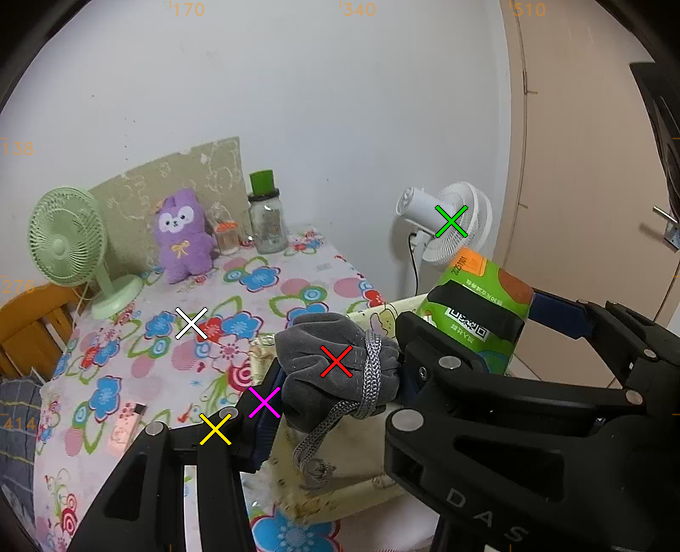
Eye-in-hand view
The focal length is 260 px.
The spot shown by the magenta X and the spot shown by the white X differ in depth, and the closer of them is the spot shown by the magenta X.
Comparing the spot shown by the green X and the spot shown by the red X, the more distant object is the spot shown by the green X.
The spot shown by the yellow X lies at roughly 0.065 m from the camera.
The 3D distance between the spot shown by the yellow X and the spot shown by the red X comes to 0.055 m.
